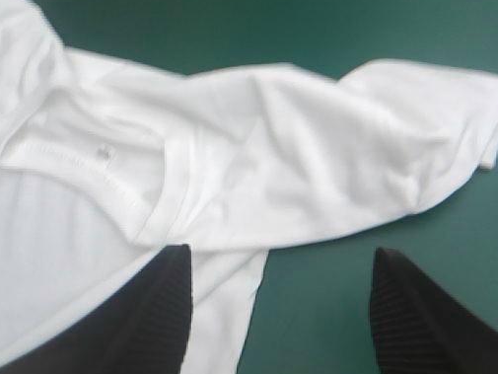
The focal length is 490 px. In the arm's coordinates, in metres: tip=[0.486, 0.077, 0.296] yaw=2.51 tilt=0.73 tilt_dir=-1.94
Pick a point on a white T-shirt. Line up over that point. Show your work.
White T-shirt: at (236, 163)
Where the gripper would land: (346, 308)
Offset right in the image ≈ -0.077 m
Offset up in the image ≈ 0.100 m
Image right, in the arm's axes = (cos(yaw), sin(yaw)) = (cos(2.51), sin(2.51)) = (-0.807, 0.590)
Image up, in the arm's axes = (-sin(yaw), cos(yaw)) = (-0.590, -0.807)
Move = offset right × image right + offset up × image up = -0.077 × (-0.807, 0.590) + 0.100 × (-0.590, -0.807) = (0.003, -0.126) m
Target = tip + move = (0.486, 0.077) + (0.003, -0.126) = (0.489, -0.049) m
Distance to move = √(0.003² + (-0.126)²) = 0.126 m
Lined up before the move (within 0.02 m)? 0.126 ≥ 0.02, so no
